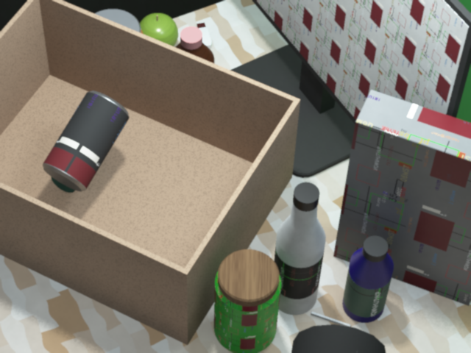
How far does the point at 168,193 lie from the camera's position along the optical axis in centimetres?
172.9

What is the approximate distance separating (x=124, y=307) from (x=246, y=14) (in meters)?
0.555

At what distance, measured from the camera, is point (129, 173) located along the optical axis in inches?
68.77

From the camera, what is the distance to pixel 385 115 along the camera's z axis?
1.452 meters

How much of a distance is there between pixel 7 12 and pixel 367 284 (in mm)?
869

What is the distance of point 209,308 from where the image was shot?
1.621 meters

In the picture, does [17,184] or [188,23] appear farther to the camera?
[188,23]

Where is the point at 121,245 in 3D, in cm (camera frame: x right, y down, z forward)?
(-13.5, 8.1, 148.2)

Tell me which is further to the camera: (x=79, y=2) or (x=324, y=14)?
(x=79, y=2)

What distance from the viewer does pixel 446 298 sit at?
64.76 inches

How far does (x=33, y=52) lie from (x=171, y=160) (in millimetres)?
247

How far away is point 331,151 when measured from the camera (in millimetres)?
1770

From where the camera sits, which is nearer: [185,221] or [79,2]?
[185,221]

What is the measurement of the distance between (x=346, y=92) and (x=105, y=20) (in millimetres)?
337

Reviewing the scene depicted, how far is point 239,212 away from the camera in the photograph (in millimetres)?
1565

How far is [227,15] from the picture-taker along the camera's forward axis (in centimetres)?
193.1

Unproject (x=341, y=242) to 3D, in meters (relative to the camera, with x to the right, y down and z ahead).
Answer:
(0.138, 0.086, 1.645)
